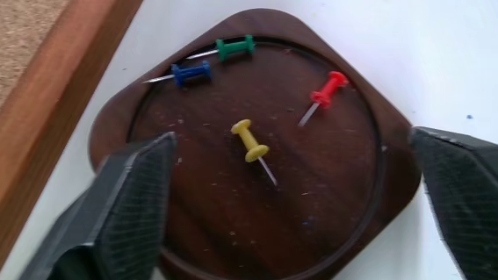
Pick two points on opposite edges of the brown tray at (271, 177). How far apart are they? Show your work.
Real span ≈ 9.1 cm
Opposite edges: (181, 50), (337, 271)
Span in pixels = sqrt((337 - 181)^2 + (271 - 50)^2) = 271 px
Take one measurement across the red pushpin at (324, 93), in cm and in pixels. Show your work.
Real span ≈ 2.3 cm
Opposite edges: (298, 123), (343, 74)
Span in pixels = sqrt((343 - 298)^2 + (123 - 74)^2) = 67 px
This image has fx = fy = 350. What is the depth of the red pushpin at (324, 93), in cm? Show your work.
Depth = focal length * real span / span in pixels = 350 * 2.3 / 67 = 12.0 cm
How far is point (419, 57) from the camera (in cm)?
13.8
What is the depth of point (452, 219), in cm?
8.1
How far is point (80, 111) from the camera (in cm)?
12.6
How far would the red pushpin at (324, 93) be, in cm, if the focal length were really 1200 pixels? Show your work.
Depth = focal length * real span / span in pixels = 1200 * 2.3 / 67 = 41.2 cm
